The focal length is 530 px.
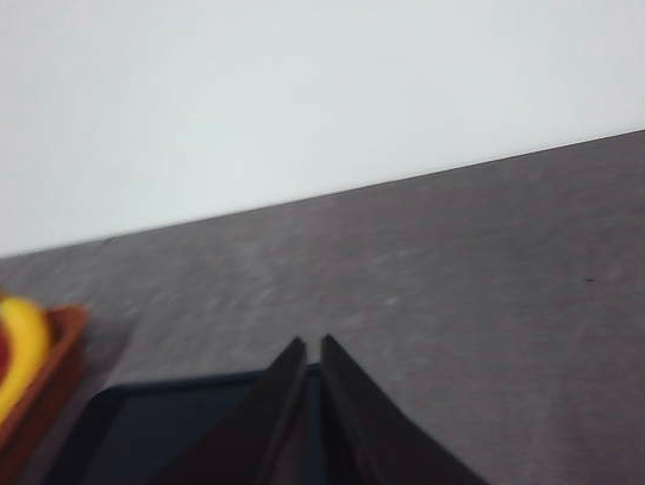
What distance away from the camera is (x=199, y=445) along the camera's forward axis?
79 mm

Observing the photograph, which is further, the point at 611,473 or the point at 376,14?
the point at 376,14

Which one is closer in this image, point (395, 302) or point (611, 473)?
point (611, 473)

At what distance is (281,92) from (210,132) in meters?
0.123

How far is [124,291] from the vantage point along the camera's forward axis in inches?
28.16

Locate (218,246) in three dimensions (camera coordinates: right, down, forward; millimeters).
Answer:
(-146, 5, 749)

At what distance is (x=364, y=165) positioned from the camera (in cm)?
76.1

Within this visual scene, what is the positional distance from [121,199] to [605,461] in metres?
0.721

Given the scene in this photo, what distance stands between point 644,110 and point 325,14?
418 mm

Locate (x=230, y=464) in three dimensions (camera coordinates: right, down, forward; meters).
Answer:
(-0.013, 0.030, 0.074)

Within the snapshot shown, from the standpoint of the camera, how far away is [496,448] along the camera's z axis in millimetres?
387

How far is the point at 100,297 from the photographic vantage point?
71.7cm

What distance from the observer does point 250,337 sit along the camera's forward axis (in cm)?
56.2

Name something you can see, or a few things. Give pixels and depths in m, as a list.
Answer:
- black tray (157, 430): 0.485 m

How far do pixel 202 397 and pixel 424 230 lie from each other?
1.028 ft

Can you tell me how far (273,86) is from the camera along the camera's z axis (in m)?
0.715

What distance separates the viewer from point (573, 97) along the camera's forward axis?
0.683 m

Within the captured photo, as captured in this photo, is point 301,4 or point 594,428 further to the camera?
point 301,4
